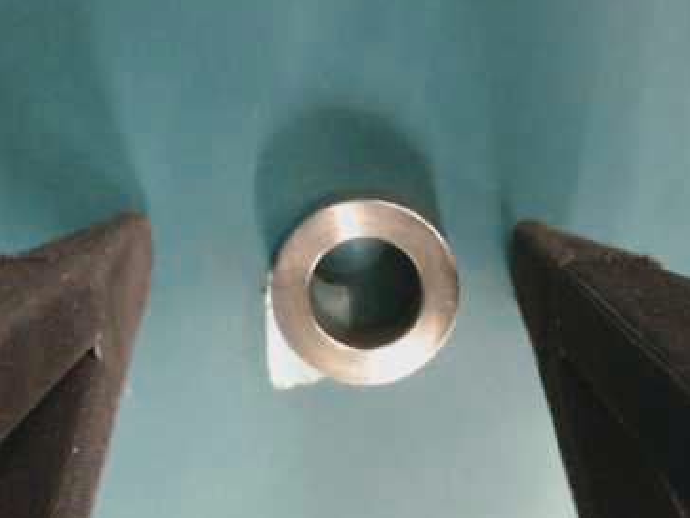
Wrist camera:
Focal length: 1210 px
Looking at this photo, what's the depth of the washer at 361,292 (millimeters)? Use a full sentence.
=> Along the camera's viewing axis, the washer at 361,292 is 156 mm out.
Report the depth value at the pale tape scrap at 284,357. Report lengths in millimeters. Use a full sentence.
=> In this image, the depth of the pale tape scrap at 284,357 is roughly 158 mm.
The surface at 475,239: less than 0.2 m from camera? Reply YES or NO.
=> YES
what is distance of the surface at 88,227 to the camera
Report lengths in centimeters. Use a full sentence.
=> The z-distance from the camera to the surface at 88,227 is 15.3 cm.
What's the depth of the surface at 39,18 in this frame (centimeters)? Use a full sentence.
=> The estimated depth of the surface at 39,18 from the camera is 14.5 cm.
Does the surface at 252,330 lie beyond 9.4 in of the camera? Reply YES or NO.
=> NO
